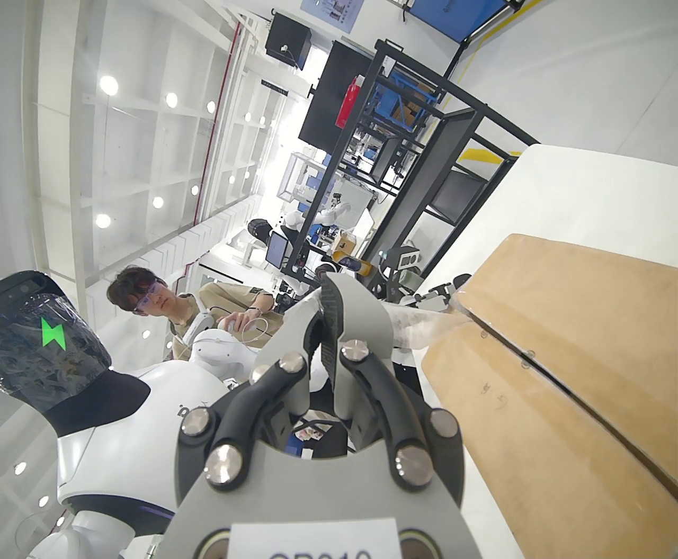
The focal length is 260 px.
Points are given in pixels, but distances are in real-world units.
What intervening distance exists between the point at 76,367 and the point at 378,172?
183.2 cm

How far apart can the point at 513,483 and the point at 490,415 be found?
0.201 feet

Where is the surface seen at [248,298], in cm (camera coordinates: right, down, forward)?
(-35.8, 6.9, 107.1)

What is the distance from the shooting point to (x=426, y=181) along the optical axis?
885mm

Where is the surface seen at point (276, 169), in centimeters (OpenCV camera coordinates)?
(-124.2, -244.1, 540.9)

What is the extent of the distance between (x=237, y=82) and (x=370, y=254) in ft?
15.643

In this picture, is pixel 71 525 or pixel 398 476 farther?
pixel 71 525

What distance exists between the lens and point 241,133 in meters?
4.964

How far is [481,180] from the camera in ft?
5.045

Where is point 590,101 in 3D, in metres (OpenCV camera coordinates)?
(1.249, -0.895, 1.087)

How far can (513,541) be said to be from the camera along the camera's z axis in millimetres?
317

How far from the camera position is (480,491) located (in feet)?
1.287

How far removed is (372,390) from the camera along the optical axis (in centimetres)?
7.4

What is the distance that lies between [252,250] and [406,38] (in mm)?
4161

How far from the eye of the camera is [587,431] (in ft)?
0.589

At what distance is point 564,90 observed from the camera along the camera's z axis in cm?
127.4

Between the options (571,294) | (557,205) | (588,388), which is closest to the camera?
(588,388)

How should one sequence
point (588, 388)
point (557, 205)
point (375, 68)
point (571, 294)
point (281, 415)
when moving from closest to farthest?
point (281, 415), point (588, 388), point (571, 294), point (557, 205), point (375, 68)

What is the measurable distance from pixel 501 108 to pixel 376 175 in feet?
3.659

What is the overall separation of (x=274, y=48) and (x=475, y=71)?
2.542 metres

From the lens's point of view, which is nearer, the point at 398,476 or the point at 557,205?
the point at 398,476

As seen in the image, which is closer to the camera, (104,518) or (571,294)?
(571,294)

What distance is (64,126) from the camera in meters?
2.381
